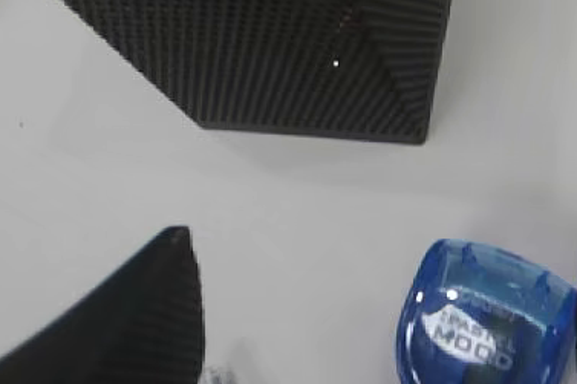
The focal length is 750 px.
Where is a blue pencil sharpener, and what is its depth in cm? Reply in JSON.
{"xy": [488, 360], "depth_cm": 16.3}
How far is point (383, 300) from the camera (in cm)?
19.1
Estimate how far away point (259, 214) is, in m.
0.211
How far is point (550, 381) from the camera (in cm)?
16.3
